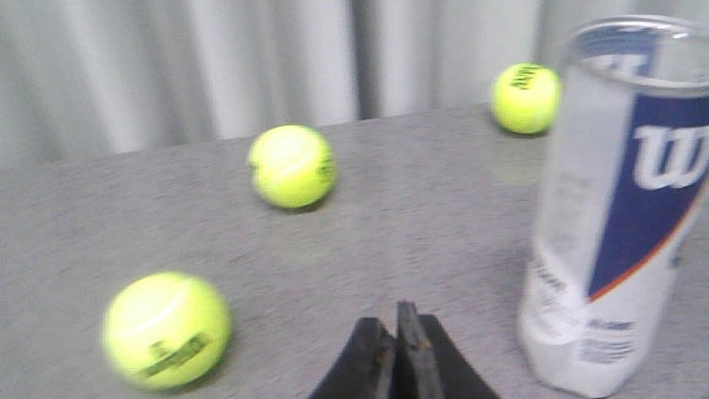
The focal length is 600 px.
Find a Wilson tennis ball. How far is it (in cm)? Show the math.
Location: (524, 93)
Opposite edges: (525, 63), (525, 133)
Size in the image = 133 − 63 = 70 px
Physical size ≈ 6.5 cm
Depth = focal length × physical size ÷ size in the image = 600 × 6.5 ÷ 70 = 55.7 cm
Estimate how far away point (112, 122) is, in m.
0.558
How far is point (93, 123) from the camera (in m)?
0.560
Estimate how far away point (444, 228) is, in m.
0.485
